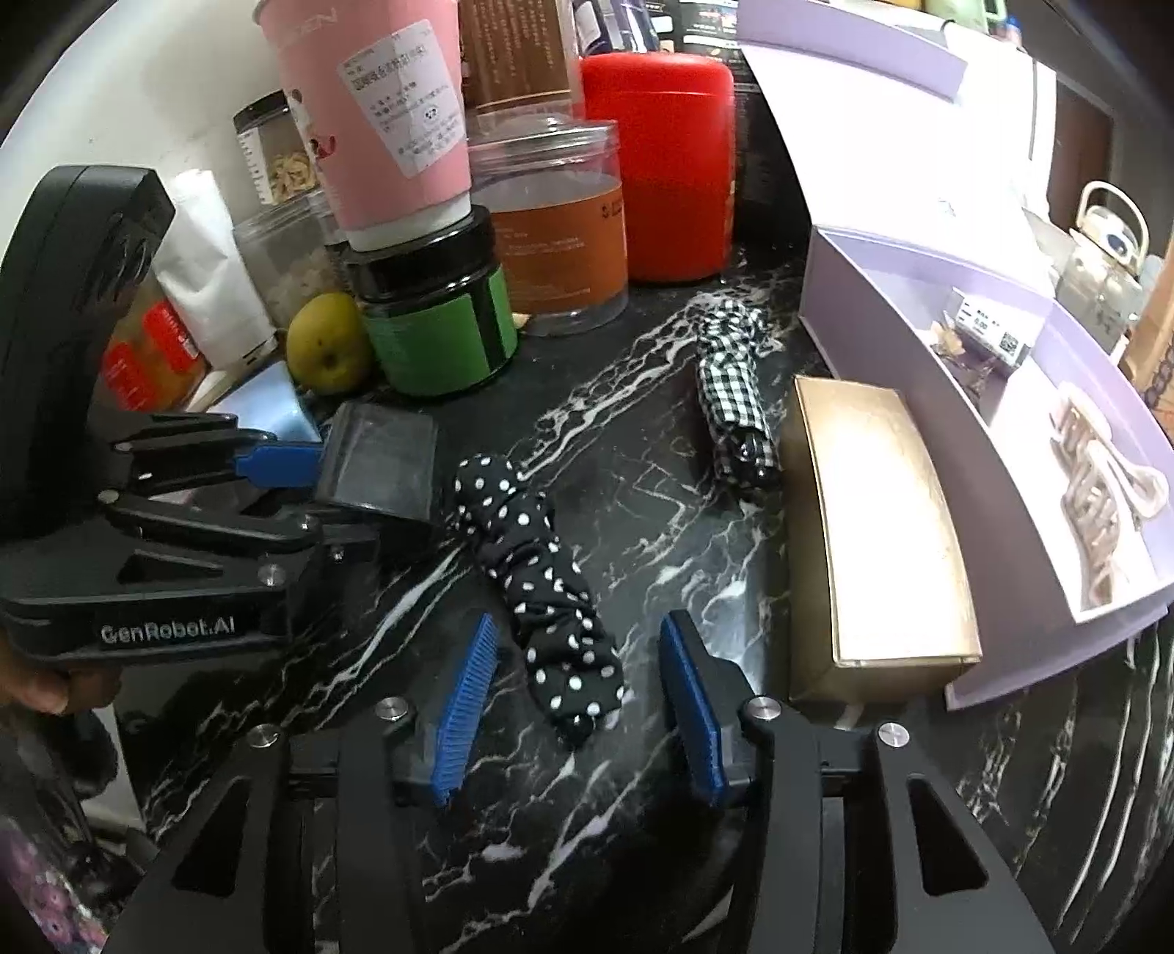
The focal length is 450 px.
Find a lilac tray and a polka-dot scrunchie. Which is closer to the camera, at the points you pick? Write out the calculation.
Lilac tray: pixel (830, 293), depth ≈ 18.5 cm
Polka-dot scrunchie: pixel (543, 587), depth ≈ 12.4 cm
Comparison: 12.4 < 18.5
Closer: polka-dot scrunchie
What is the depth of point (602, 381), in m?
0.20
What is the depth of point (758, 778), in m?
0.06
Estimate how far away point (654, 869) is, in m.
0.09
